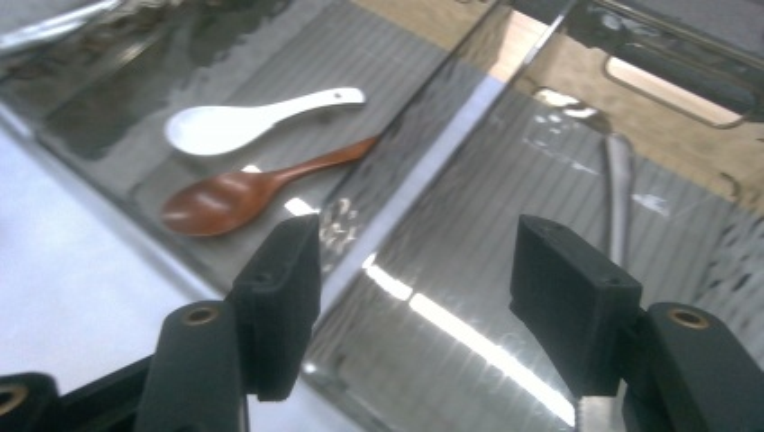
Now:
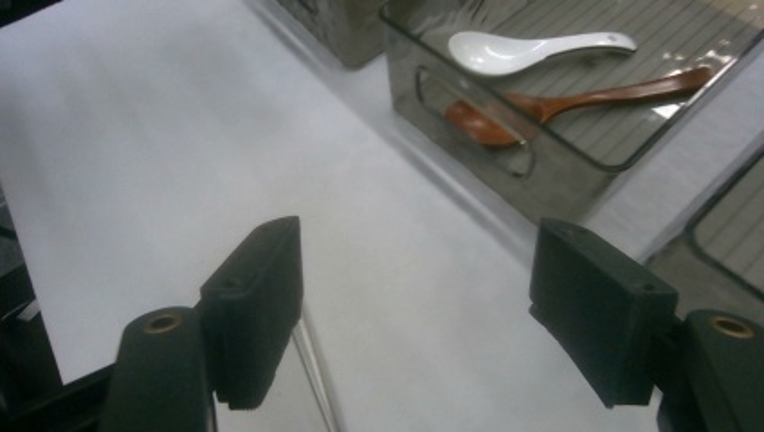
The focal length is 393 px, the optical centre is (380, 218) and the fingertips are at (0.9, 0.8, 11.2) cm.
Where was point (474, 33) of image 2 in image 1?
[201, 108]
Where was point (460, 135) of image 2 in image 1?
[184, 237]
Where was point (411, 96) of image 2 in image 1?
[126, 199]
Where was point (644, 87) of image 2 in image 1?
[361, 146]
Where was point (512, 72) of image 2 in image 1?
[244, 146]
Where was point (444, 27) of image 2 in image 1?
[158, 113]
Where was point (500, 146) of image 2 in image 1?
[230, 232]
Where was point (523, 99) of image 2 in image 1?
[248, 177]
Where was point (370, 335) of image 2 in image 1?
out of view
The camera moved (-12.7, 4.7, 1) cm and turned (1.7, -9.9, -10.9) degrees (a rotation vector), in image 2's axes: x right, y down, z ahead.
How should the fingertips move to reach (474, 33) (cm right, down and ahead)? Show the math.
In image 1: (201, 108)
Lens distortion: small
Corrected for the turn = (201, 108) rotated by (-1.7, 9.9, 10.9) degrees = (299, 103)
Disparity in x = 299 - 474 = -175 px
Pixels from centre = 299 - 380 = -81 px
Depth = (focal length * move right - pixels from centre * move ahead) / disparity = (393 * (-12.7) - (-81) * 1) / (-175) = (-4991.1 - (-81)) / (-175) = -4910.1 / (-175) = 28.1 cm
Right of the camera ~ 6.8 cm
Down from the camera ~ -13.4 cm
Offset = (right, down, depth) - fingertips = (6.8, -13.4, 28.1) - (0.9, 0.8, 11.2) = (5.9, -14.2, 16.9) cm
Between the fingers? no
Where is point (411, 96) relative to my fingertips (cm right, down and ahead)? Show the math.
In image 1: (126, 199)
Lens distortion: small
Corrected for the turn = (126, 199) rotated by (-1.7, 9.9, 10.9) degrees = (220, 174)
Disparity in x = 220 - 411 = -191 px
Pixels from centre = 220 - 380 = -160 px
Depth = (focal length * move right - pixels from centre * move ahead) / disparity = (393 * (-12.7) - (-160) * 1) / (-191) = (-4991.1 - (-160)) / (-191) = -4831.1 / (-191) = 25.3 cm
Right of the camera = (x - centre x) * depth / focal length = (411 - 380) * 25.3 / 393 = 2.0 cm
Down from the camera = (y - centre y) * depth / focal length = (96 - 218) * 25.3 / 393 = -7.9 cm
Offset = (right, down, depth) - fingertips = (2.0, -7.9, 25.3) - (0.9, 0.8, 11.2) = (1.1, -8.7, 14.1) cm
Between the fingers? no
